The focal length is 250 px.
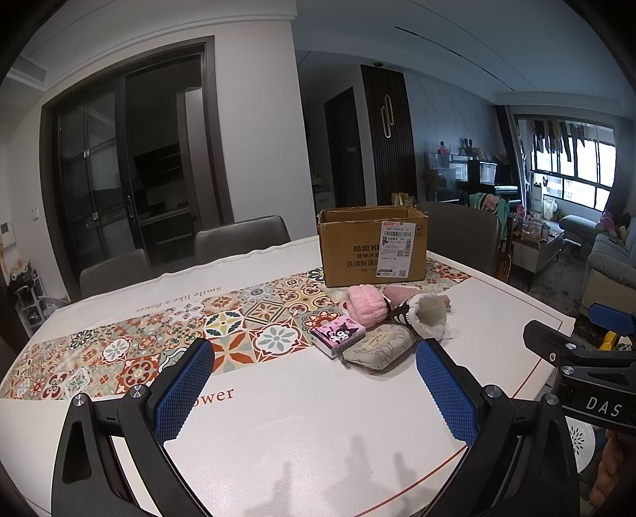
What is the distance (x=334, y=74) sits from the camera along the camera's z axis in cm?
252.4

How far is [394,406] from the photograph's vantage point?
25.3 centimetres

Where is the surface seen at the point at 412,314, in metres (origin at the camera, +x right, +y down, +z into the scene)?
(0.126, 0.057, 0.298)

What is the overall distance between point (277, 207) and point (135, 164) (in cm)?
286.9

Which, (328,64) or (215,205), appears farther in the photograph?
(328,64)

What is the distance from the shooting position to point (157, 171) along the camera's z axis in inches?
113.42

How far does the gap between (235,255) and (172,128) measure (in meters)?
3.257

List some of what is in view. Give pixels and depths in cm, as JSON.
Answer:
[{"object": "white desk", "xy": [301, 429], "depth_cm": 24.1}, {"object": "open brown cardboard box", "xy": [373, 247], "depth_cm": 50.2}]

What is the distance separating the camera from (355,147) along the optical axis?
2961 millimetres

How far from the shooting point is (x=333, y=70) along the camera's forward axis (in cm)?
237.4

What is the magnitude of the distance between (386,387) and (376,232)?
310mm

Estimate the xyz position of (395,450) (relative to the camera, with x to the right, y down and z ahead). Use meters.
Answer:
(0.085, 0.191, 0.197)

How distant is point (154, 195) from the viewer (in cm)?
302.1

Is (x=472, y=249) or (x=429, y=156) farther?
(x=429, y=156)

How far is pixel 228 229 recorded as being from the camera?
0.890 metres

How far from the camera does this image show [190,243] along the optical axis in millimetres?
3203

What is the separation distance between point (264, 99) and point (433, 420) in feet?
6.004

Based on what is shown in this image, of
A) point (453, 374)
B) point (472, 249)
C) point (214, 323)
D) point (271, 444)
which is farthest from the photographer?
point (472, 249)
